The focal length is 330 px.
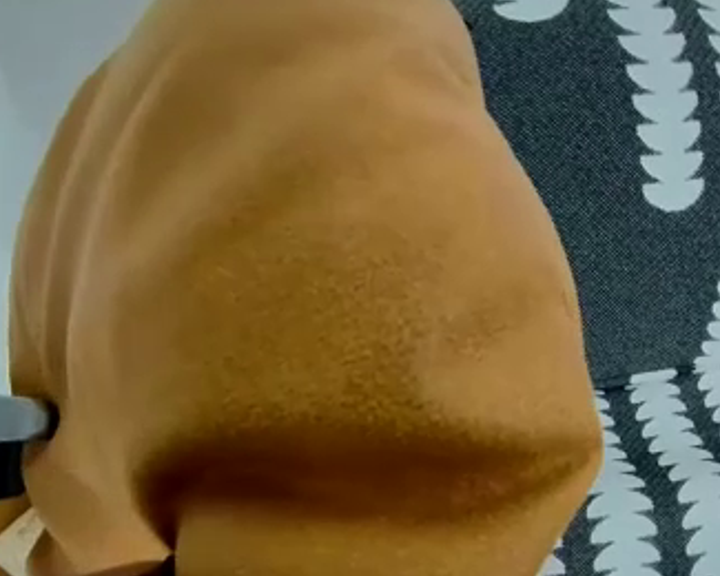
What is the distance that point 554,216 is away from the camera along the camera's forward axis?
0.22 meters

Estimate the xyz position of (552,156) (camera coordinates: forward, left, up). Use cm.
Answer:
(20.4, -11.8, 8.6)

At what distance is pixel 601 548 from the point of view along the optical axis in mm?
154

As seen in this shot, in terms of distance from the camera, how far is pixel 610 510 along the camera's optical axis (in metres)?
0.17

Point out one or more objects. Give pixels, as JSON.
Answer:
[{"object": "pillow", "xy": [306, 320]}]

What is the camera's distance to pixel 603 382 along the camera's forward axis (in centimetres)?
27.0

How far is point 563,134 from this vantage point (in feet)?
0.65

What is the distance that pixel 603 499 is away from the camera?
182 millimetres

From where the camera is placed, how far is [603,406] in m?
0.26

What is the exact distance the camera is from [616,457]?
0.690 ft

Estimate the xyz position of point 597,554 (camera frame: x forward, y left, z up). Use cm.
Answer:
(15.1, -16.5, -15.5)
